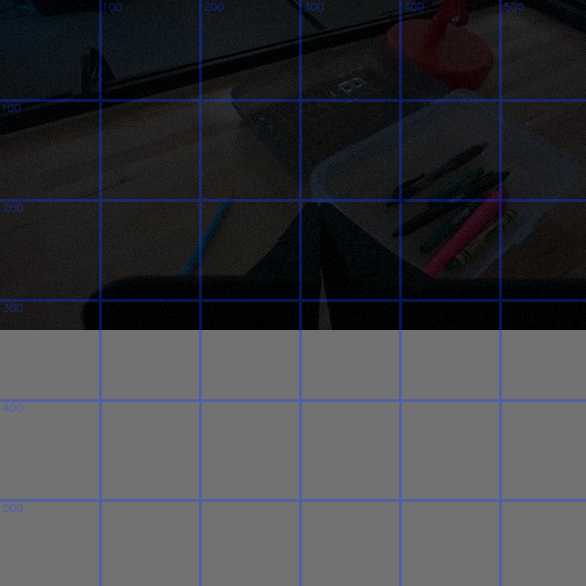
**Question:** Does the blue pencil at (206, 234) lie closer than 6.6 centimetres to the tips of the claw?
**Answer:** no

